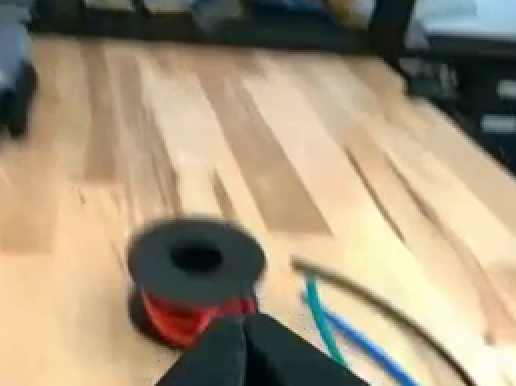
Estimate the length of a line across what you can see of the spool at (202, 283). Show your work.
True size ≈ 5.7 cm
Edges: (135, 283), (257, 283)
Apparent size = 257 - 135 = 122 px
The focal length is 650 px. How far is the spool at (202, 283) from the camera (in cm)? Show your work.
Depth = focal length · true size / apparent size = 650 · 5.7 / 122 = 30.4 cm
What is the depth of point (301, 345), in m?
0.090
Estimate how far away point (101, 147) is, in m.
0.483
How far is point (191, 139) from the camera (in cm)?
51.3
